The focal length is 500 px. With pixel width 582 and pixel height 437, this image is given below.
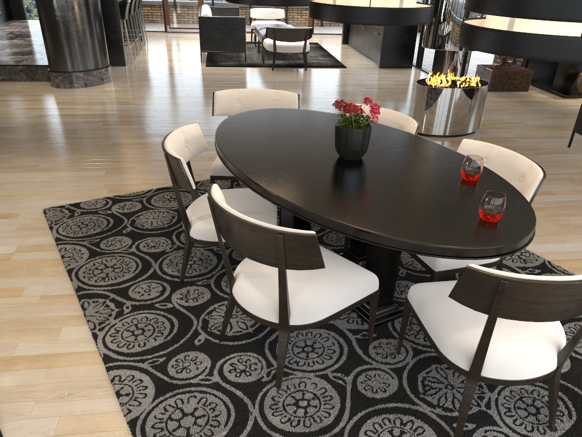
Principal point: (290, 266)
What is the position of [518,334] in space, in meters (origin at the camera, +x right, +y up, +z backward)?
(0.88, -0.26, -1.93)

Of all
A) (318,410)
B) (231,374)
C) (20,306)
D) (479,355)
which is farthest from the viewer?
(20,306)

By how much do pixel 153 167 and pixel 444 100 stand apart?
10.2 feet

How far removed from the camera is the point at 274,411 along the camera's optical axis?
2102mm

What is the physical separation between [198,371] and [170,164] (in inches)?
40.6

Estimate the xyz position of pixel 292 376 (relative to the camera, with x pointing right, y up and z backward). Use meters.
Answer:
(0.01, -0.50, -2.28)

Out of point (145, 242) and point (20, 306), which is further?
point (145, 242)

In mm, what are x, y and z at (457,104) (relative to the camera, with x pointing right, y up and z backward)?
(1775, 1730, -5356)

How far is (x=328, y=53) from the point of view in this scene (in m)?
10.2

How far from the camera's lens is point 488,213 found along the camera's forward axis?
1.95 meters

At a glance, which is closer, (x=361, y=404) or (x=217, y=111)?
(x=361, y=404)

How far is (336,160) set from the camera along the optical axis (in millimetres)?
2543

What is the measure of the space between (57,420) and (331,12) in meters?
2.00

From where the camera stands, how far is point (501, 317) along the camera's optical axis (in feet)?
5.57

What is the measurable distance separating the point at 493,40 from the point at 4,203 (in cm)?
361

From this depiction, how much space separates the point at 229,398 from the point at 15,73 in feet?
23.4

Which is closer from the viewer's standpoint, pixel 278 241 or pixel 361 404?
pixel 278 241

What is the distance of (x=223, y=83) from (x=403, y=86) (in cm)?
279

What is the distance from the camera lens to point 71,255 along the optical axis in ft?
10.2

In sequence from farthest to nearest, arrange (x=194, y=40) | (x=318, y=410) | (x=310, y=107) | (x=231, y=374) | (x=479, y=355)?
(x=194, y=40)
(x=310, y=107)
(x=231, y=374)
(x=318, y=410)
(x=479, y=355)

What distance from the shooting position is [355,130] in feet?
8.00

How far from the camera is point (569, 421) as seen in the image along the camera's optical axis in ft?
6.90

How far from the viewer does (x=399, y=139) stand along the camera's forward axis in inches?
114
